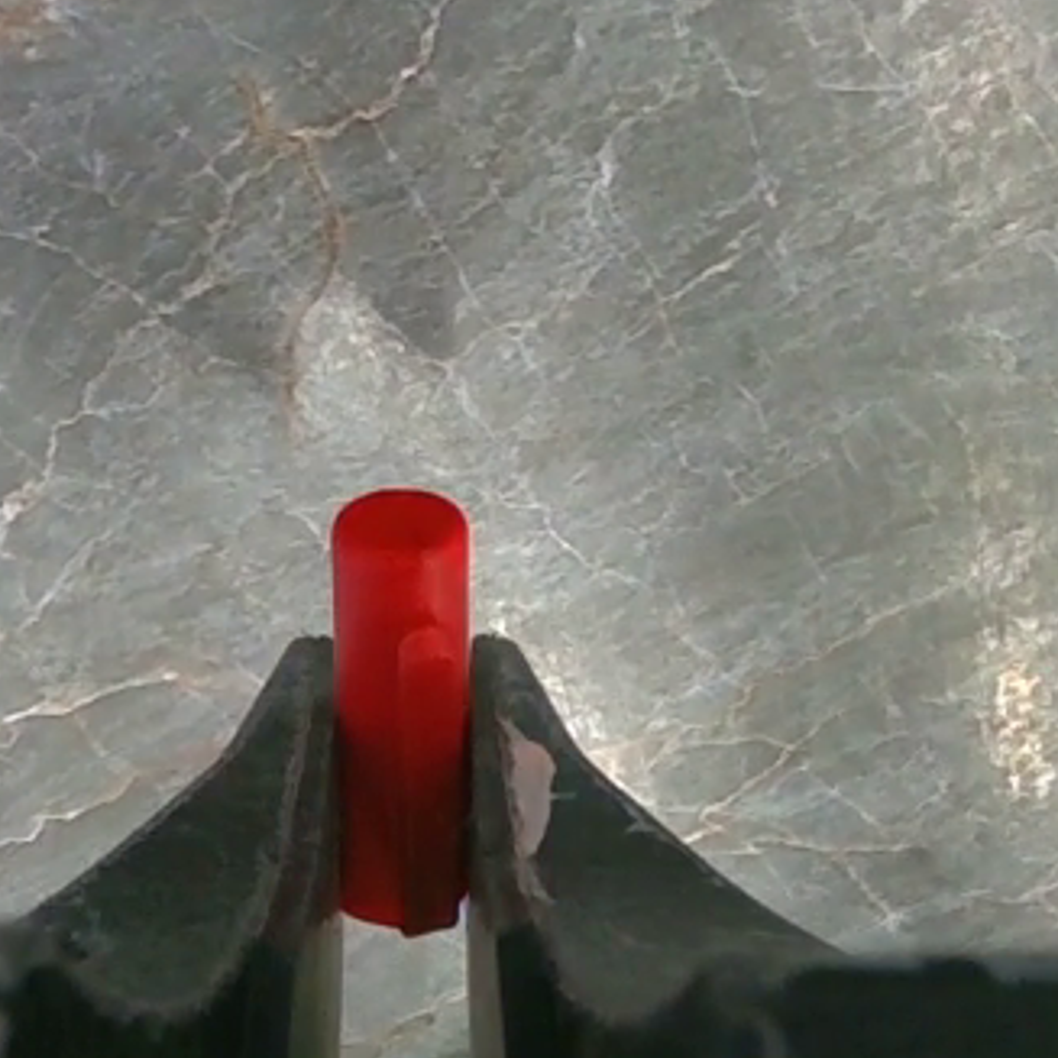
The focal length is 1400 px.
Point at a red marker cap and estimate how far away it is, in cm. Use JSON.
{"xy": [399, 541], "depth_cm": 10.5}
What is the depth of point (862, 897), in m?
0.244
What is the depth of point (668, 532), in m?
0.190
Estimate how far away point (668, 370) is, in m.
0.174
